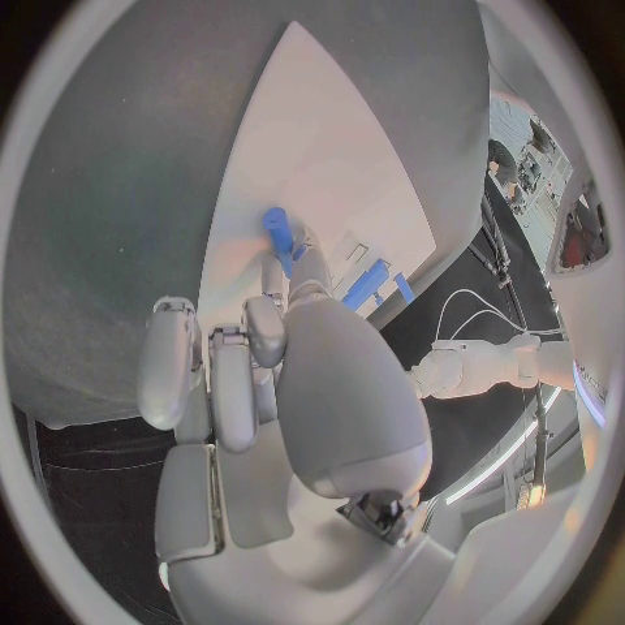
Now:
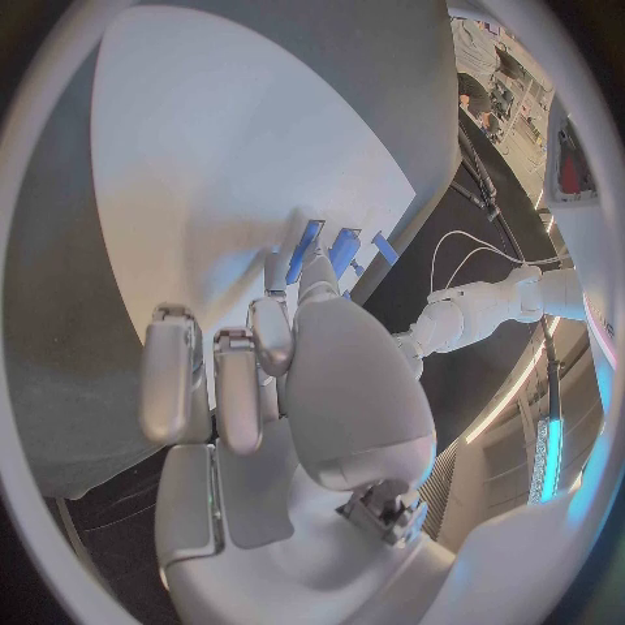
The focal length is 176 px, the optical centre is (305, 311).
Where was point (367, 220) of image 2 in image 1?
[394, 258]
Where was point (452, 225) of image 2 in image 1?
[464, 284]
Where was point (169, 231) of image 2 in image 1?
[270, 209]
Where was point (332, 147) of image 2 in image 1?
[386, 195]
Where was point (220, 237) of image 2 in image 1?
[299, 231]
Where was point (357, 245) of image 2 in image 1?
[385, 277]
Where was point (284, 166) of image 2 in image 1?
[354, 197]
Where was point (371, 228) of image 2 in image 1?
[396, 267]
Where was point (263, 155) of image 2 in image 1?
[345, 185]
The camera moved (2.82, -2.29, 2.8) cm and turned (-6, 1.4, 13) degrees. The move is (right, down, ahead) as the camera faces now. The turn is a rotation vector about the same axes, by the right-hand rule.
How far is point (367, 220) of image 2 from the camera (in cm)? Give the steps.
In image 1: (394, 258)
Lens distortion: too large to triangulate
Depth by eye ~ 19.7 cm
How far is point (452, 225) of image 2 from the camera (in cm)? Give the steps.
In image 1: (464, 284)
Lens distortion: too large to triangulate
Depth by eye ~ 49.9 cm
